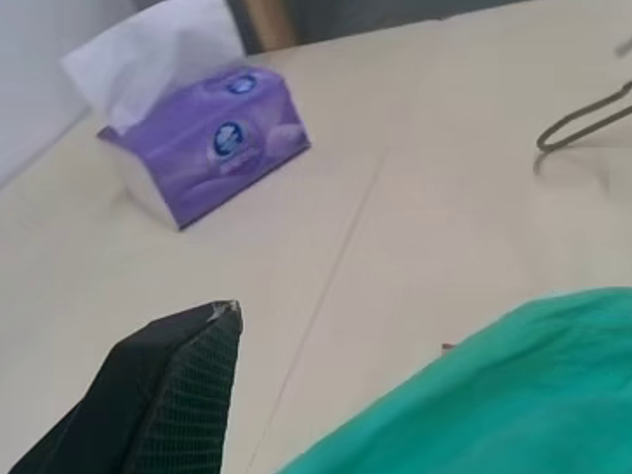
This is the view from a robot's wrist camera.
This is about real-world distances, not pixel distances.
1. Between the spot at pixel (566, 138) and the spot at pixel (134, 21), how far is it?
28.7 cm
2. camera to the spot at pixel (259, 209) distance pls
46.4 cm
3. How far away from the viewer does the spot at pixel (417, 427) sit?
22.2 cm
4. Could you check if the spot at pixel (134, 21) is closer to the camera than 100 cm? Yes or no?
yes
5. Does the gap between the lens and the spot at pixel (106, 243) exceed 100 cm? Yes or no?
no
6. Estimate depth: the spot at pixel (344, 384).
29.3 cm
